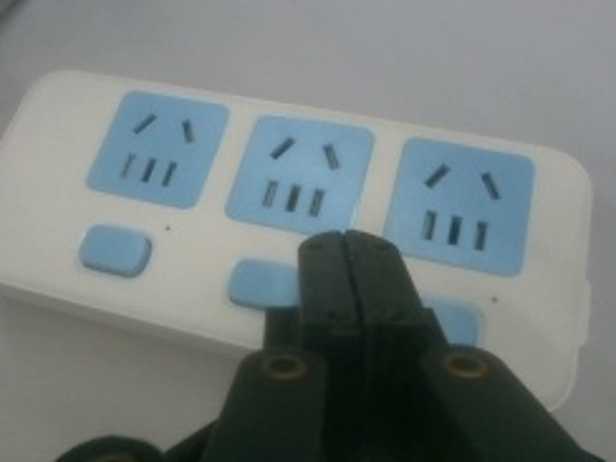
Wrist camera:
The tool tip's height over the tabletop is 5.0 cm.
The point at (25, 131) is 2.8 cm above the tabletop.
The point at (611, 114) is 0.0 cm above the tabletop.
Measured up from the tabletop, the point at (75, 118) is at 2.8 cm.
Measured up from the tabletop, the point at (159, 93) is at 2.9 cm.
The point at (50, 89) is 2.8 cm above the tabletop.
